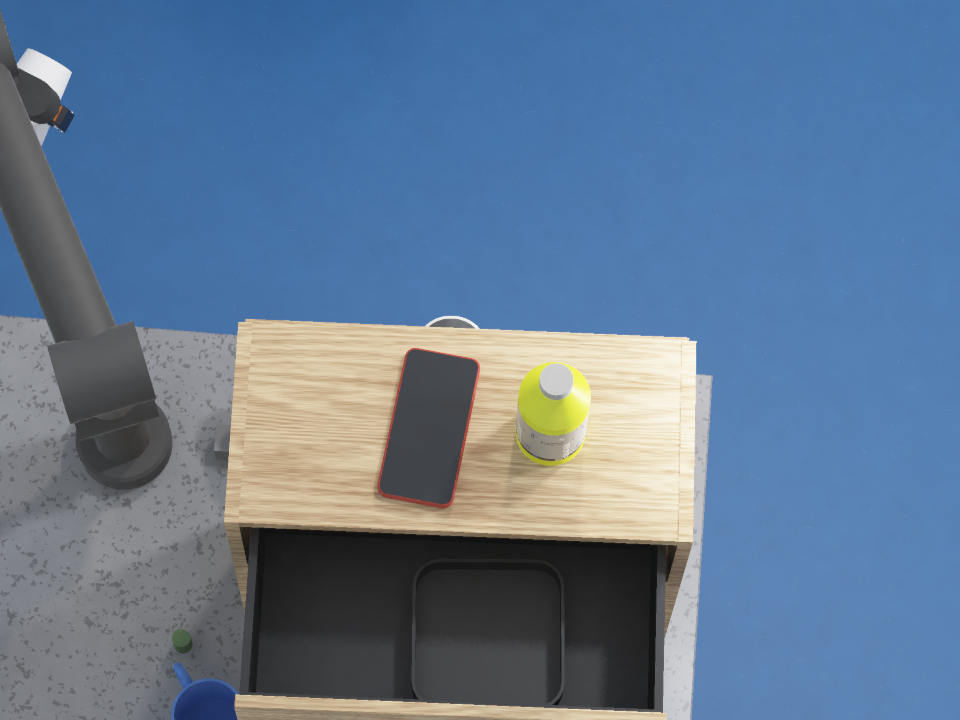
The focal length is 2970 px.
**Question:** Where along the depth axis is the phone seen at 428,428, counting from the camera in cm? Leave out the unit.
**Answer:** 276

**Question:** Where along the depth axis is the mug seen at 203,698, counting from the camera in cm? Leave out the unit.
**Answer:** 325

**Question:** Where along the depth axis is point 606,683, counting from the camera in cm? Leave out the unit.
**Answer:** 283

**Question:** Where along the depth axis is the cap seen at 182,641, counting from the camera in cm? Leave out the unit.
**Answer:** 326

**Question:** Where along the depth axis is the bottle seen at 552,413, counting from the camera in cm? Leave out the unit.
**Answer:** 265

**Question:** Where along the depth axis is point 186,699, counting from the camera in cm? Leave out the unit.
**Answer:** 321

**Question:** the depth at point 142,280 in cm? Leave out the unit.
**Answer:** 440

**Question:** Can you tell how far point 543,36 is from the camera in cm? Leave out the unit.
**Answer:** 454

